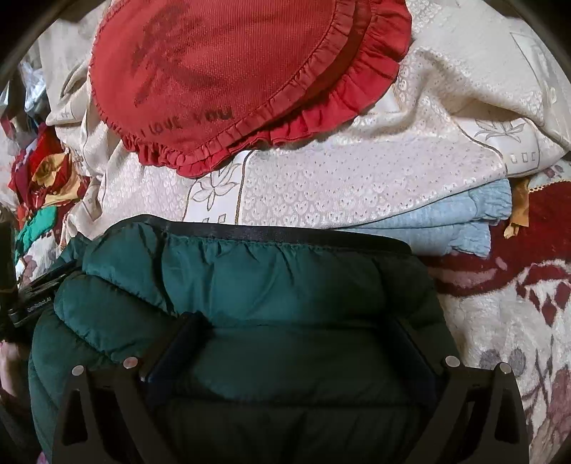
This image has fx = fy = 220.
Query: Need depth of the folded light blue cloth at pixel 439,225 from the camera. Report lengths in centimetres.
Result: About 14.9 cm.
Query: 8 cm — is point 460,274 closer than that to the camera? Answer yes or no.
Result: No.
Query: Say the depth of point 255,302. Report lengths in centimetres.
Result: About 11.4 cm.
